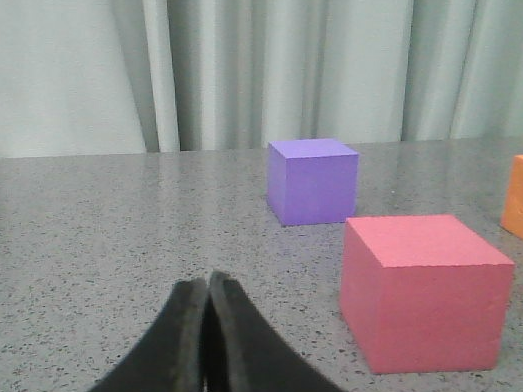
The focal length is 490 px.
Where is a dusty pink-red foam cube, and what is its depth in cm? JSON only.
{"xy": [422, 292], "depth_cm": 22.5}
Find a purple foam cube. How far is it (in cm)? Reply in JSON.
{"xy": [312, 179], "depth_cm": 40.0}
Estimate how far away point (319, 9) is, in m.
0.637
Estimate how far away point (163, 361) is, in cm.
7.9
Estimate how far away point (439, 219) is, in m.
0.269
